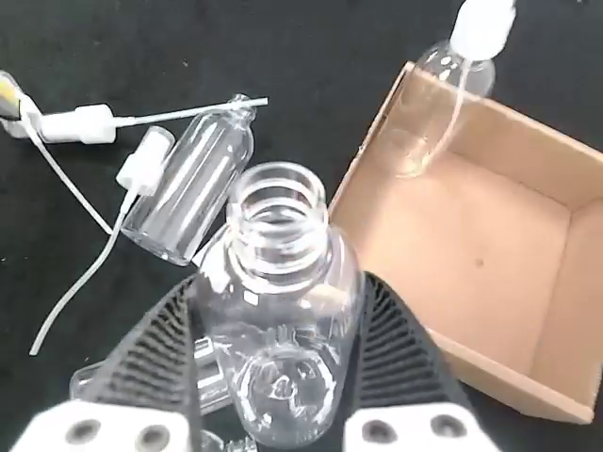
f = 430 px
The box seen at 499,265 and the spot at pixel 100,418: distance? (Unit: centimetres) Use a full sentence. The straight-line distance between the box seen at 499,265 and the spot at pixel 100,418 is 25.8 centimeters.
In three-dimensional space, how far apart are the spot at pixel 578,420 and the spot at pixel 63,119? (Unit: centimetres) Use a full sentence. From the spot at pixel 578,420 to the spot at pixel 63,119 it is 33.1 centimeters.
Which lies at the greater depth: the spot at pixel 63,119 or the spot at pixel 578,420? Use a full sentence. Comparing the spot at pixel 63,119 with the spot at pixel 578,420, the object at greater depth is the spot at pixel 63,119.
Determine the distance from the spot at pixel 368,167 to the spot at pixel 27,421. (Unit: centimetres) Use a full sentence. From the spot at pixel 368,167 to the spot at pixel 27,421 it is 24.8 centimeters.
quick check: the spot at pixel 368,167 or the spot at pixel 177,191 closer to cam? Use a full sentence. In the depth comparison of the spot at pixel 368,167 and the spot at pixel 177,191, the closer one is the spot at pixel 177,191.
Camera-to-box seen at 499,265 range? (Unit: centimetres) Use a full sentence. The depth of the box seen at 499,265 is 27.5 centimeters.
